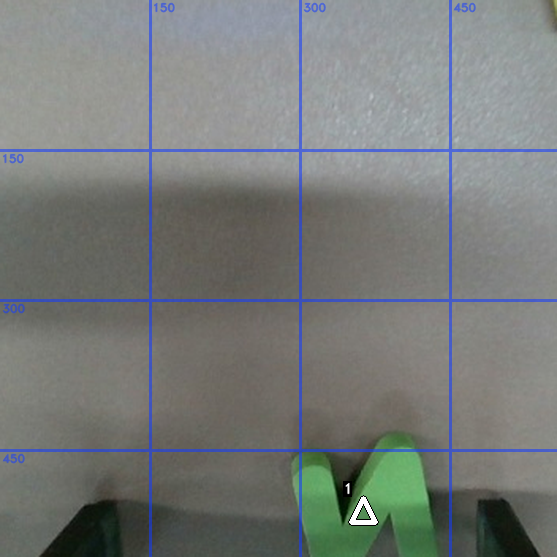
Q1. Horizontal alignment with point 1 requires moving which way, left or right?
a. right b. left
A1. a

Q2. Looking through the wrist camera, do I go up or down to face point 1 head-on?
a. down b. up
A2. b

